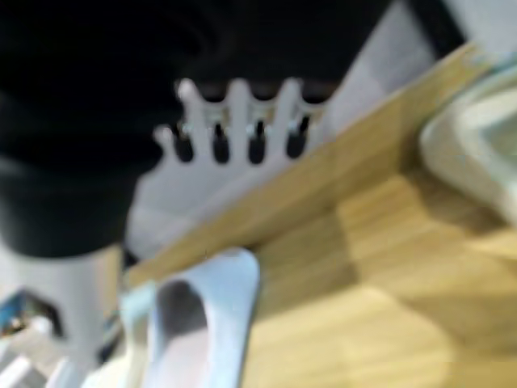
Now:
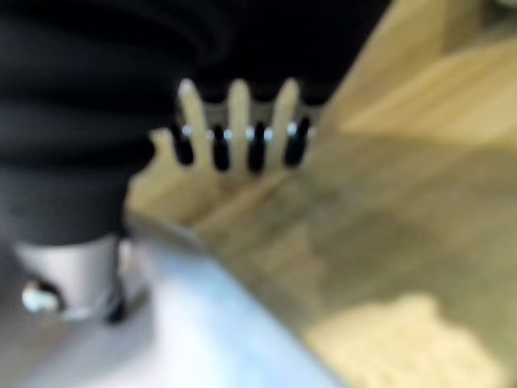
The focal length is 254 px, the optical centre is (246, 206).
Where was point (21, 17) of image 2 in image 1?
on the gripper
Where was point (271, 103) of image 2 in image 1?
on the gripper
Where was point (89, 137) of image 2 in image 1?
on the gripper
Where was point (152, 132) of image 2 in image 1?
on the gripper
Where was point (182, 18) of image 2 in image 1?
on the gripper
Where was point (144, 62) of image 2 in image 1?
on the gripper
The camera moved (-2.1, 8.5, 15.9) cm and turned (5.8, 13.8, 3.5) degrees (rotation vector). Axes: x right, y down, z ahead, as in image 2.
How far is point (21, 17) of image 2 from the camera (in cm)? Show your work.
Same point in image 1: it moves with the camera, so can't triangulate
Estimated depth ≈ 4.7 cm
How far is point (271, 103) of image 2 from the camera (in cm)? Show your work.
Same point in image 1: it moves with the camera, so can't triangulate
Estimated depth ≈ 9.8 cm
